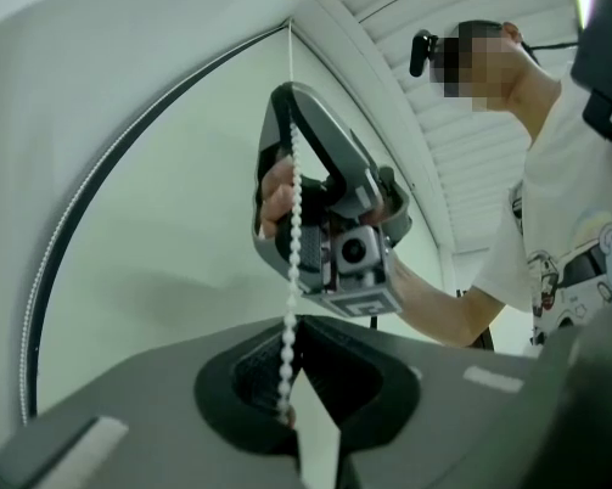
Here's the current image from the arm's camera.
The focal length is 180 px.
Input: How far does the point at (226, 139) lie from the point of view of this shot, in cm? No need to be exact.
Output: Somewhere near 28 cm.
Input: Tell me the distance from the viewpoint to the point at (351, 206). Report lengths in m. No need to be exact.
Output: The depth is 0.15 m.
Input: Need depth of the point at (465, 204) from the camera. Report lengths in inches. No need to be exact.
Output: It's 77 in away.
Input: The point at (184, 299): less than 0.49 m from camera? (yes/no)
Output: yes
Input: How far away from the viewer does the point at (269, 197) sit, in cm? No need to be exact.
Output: Close to 11 cm.
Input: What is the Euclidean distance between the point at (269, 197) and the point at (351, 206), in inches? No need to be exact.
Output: Somewhere around 3 in.
